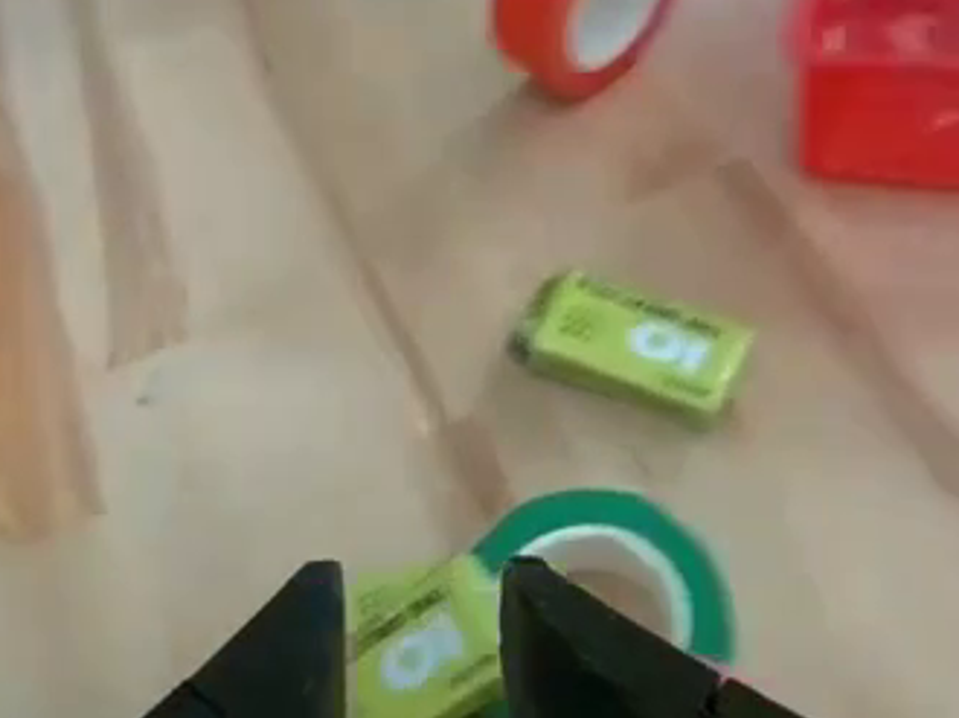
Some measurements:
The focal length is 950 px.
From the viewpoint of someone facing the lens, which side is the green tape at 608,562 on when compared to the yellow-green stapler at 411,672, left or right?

left

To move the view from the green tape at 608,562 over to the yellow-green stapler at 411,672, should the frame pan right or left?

left

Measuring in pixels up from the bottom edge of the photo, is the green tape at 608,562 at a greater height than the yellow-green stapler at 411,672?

yes

